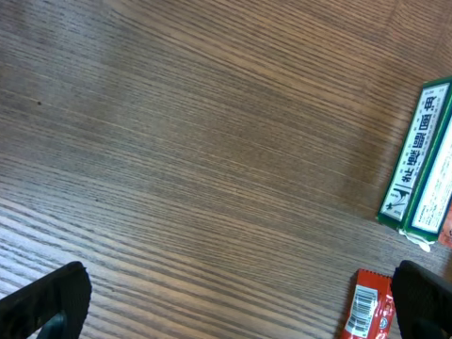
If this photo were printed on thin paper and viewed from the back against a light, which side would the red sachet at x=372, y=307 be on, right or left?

left

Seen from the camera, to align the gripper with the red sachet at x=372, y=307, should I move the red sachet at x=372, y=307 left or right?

left

